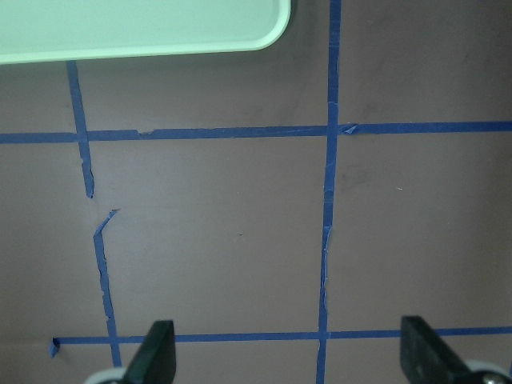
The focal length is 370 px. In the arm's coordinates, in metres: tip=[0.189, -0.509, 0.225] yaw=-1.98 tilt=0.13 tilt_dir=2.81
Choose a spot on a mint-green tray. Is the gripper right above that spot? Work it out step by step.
Mint-green tray: pixel (40, 30)
Spot straight below the gripper: (268, 197)
Error right in the image ≈ -0.202 m
Error up in the image ≈ 0.165 m
Image right, in the arm's axes = (cos(yaw), sin(yaw)) = (cos(-1.98), sin(-1.98)) = (-0.398, -0.917)
Image up, in the arm's axes = (-sin(yaw), cos(yaw)) = (0.917, -0.398)
Move = error right × image right + error up × image up = -0.202 × (-0.398, -0.917) + 0.165 × (0.917, -0.398) = (0.232, 0.120) m
Goal = tip + move = (0.189, -0.509) + (0.232, 0.120) = (0.421, -0.389) m
Distance to move = √(0.232² + 0.120²) = 0.261 m
Lined up (within 0.02 m)? 0.261 ≥ 0.02, so no
